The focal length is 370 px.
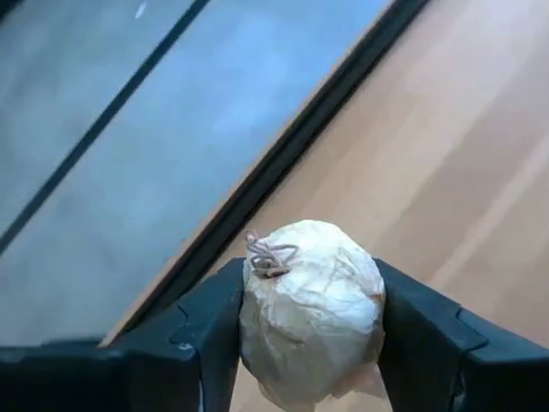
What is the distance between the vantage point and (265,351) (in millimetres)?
82

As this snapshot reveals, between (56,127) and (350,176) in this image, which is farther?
(56,127)

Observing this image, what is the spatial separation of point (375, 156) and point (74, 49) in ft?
6.619

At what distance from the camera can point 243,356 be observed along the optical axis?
85 mm

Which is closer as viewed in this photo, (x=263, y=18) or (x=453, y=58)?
(x=453, y=58)

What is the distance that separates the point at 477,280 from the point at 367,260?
219 millimetres

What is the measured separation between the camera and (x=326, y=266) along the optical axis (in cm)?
8.7

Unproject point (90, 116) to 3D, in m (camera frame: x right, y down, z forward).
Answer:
(-0.834, -0.407, 1.680)

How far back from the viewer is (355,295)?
83mm

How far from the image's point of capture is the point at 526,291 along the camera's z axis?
25.6cm

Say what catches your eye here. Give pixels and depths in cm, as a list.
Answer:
- whitish garlic bulb (313,303): 8.0 cm

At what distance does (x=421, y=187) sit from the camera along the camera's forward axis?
11.76 inches

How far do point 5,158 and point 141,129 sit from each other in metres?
0.805

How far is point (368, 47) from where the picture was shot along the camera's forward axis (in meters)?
0.335

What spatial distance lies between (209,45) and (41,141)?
36.58 inches

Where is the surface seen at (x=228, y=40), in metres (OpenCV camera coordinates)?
(-0.187, -0.669, 1.503)

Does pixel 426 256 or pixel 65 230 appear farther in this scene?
pixel 65 230

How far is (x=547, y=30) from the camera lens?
30.3cm
